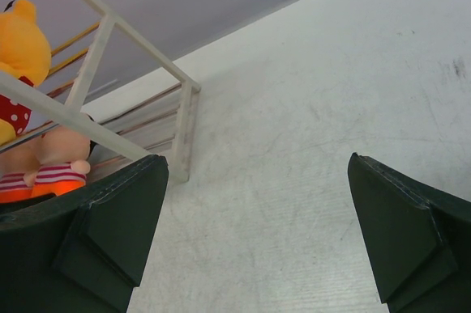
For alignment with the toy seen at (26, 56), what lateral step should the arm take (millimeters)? About 288 millimeters to the left.
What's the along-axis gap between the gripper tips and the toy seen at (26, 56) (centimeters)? Estimated 23.4 centimeters.
